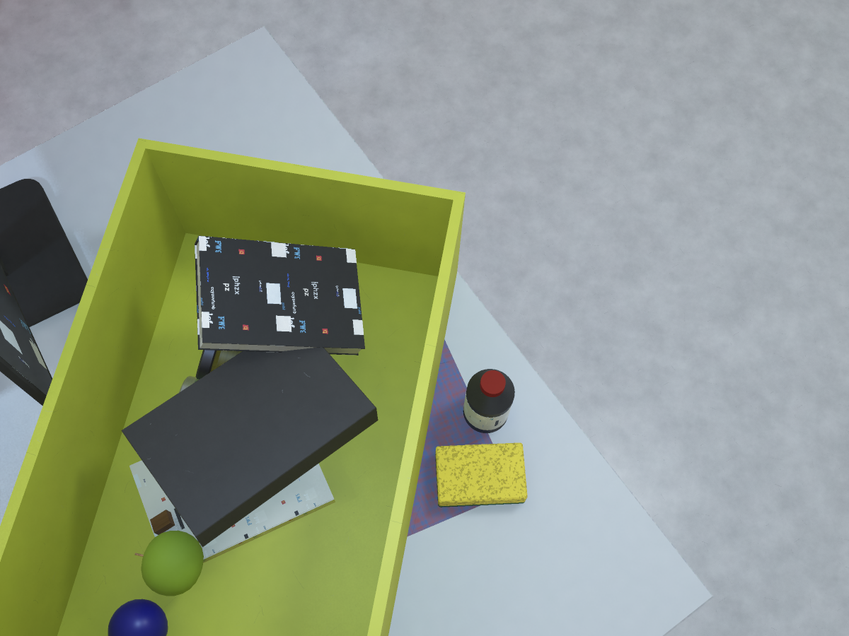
Operator: checking depth order, the bottle near column 488, row 401 or the surface at column 431, row 162 nearer the camera?
Robot: The bottle near column 488, row 401
Operator: What depth would a depth sensor at the camera report for the block near column 162, row 522, in m? A rough figure will do.
Robot: About 1.1 metres
Operator: Find the depth of the box near column 248, row 433. I need it in m. A rough figure will do.
Robot: About 1.0 metres
Operator: Between the surface at column 695, row 268 and the surface at column 196, row 443, what's the distance, in m? A rough figure will do.
Robot: About 1.4 metres
Operator: In this image, which is closer: the surface at column 393, row 420 or the surface at column 695, row 268?
Robot: The surface at column 393, row 420
Operator: Between the book near column 276, row 297 and the surface at column 22, row 24, which is further from where the shot was taken?
Robot: The surface at column 22, row 24
